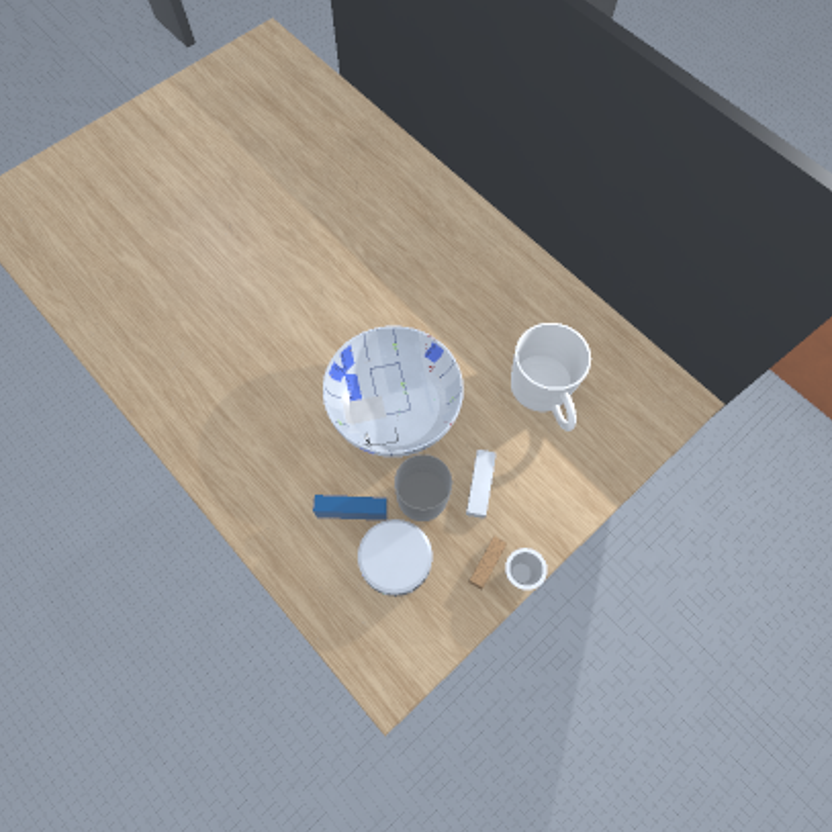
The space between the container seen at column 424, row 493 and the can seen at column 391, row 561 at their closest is 1.0 centimetres.
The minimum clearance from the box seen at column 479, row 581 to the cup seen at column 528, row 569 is 1.1 centimetres.
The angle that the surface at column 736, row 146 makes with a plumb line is 0°.
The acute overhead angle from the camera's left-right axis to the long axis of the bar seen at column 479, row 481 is 79°.
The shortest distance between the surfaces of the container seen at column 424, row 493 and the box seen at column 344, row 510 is 1.1 centimetres.
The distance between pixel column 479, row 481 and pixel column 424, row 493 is 6.9 centimetres.
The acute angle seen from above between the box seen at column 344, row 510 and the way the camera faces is 88°.
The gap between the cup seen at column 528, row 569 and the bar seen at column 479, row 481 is 5.7 centimetres.
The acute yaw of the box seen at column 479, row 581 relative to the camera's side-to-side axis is 60°.
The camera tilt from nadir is 24°.
